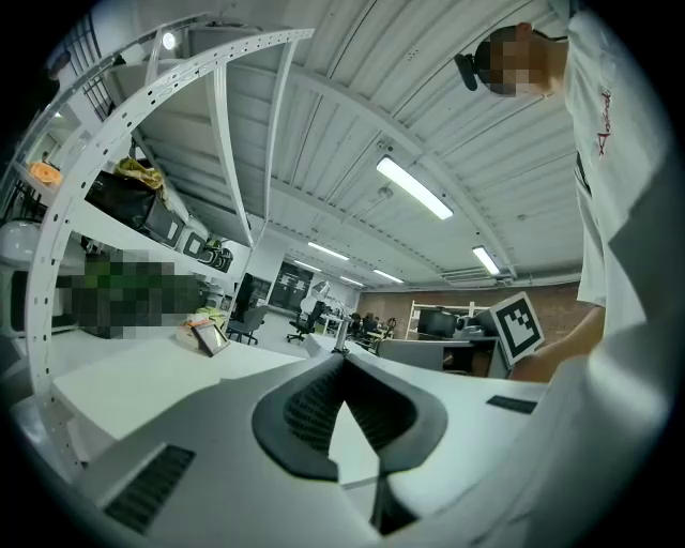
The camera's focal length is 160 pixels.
[request] As seen in the photo, which lies farther from the camera: the spot at pixel 390,245 or the spot at pixel 416,272?
[reply] The spot at pixel 416,272
[request] Relative to the spot at pixel 297,158, how far back does the spot at pixel 463,311 sit (m)? No need to be exact.
[reply] Approximately 1.6 m
[request] Determine whether the spot at pixel 223,164 or the spot at pixel 245,234 is closer to the camera.
[reply] The spot at pixel 223,164
[request] I want to know how far the spot at pixel 283,315 is from the camera. (in m) No need to be exact.
[reply] Approximately 4.5 m
[request] distance from the spot at pixel 463,311 to the spot at pixel 283,315 (m)? No need to be exact.
[reply] Approximately 5.1 m
[request] Find the distance between the spot at pixel 245,234 and the spot at pixel 297,158. (in m) No need to be exact.
[reply] Approximately 1.6 m
